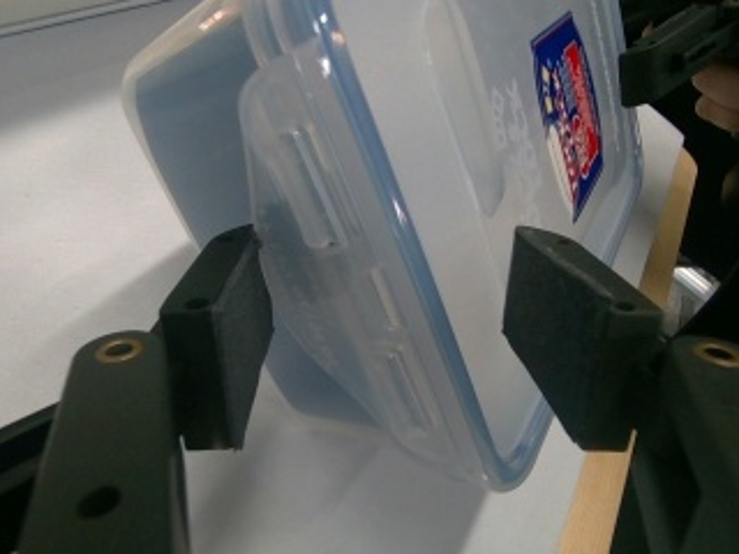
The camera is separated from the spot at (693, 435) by 58 millimeters.
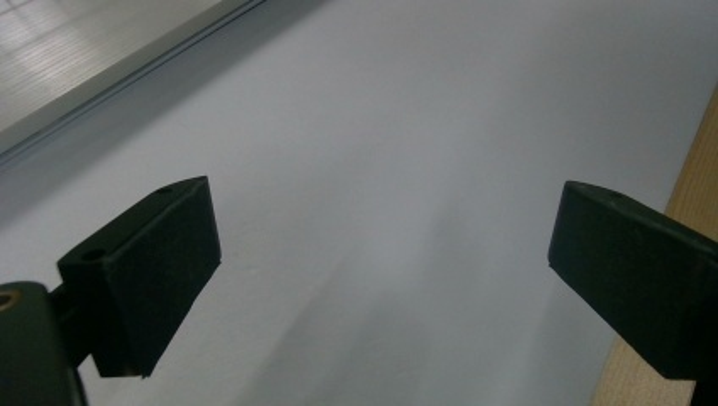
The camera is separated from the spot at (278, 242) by 154 millimeters.
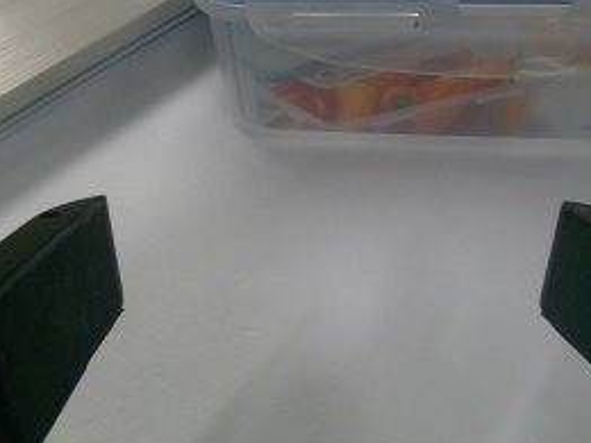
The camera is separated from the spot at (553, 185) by 181 millimeters.
